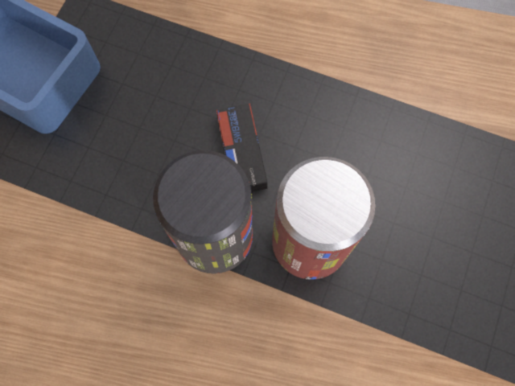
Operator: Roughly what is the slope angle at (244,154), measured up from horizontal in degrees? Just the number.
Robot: 0
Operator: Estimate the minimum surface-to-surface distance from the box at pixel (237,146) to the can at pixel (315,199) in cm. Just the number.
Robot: 3
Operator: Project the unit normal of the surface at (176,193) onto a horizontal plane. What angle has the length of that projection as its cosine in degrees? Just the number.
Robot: 90
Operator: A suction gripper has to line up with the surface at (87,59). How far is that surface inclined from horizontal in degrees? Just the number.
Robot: 90
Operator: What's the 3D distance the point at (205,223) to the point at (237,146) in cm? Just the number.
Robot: 14
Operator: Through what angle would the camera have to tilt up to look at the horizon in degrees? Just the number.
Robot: 72
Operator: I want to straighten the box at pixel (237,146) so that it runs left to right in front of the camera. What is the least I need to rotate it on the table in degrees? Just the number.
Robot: 78
